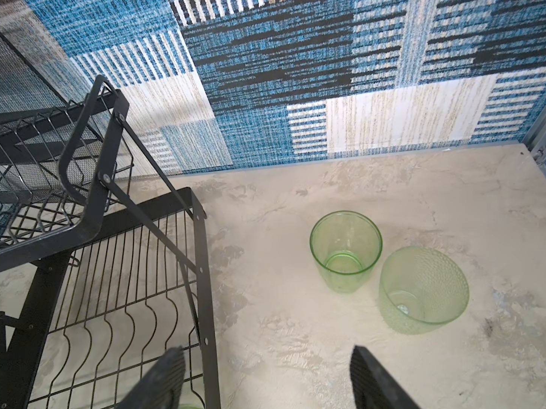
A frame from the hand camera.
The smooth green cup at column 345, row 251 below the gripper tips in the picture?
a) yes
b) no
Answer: b) no
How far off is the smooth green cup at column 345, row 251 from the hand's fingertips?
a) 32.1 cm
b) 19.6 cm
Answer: a) 32.1 cm
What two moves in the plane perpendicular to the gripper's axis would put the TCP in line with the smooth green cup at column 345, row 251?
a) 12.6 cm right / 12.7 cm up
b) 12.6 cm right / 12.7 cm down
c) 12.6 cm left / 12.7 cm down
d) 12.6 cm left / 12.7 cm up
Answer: b) 12.6 cm right / 12.7 cm down
